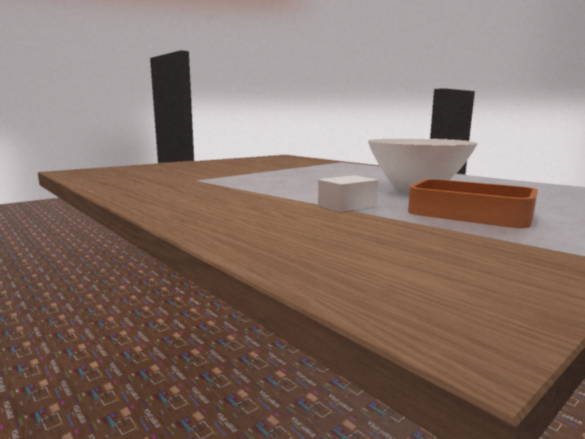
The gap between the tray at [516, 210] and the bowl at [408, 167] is 31 millimetres.
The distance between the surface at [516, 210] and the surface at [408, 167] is 187 millimetres.
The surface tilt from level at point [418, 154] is 63 degrees.
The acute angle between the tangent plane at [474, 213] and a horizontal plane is 90 degrees.
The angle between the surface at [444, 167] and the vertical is 33 degrees.
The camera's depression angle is 14 degrees.
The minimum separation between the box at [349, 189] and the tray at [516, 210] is 41 millimetres.
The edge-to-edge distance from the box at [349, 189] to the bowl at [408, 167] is 75 millimetres.
